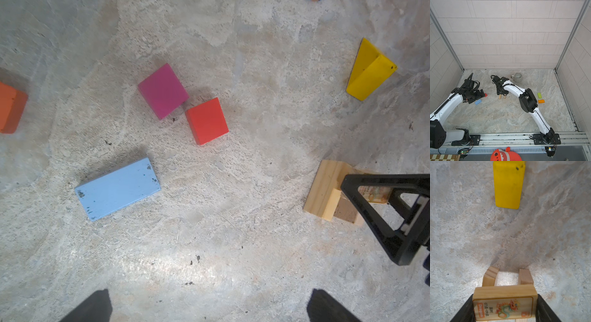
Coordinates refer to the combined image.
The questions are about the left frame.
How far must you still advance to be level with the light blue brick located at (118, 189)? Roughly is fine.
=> 9 cm
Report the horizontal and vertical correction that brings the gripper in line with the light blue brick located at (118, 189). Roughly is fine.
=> 7 cm left / 0 cm up
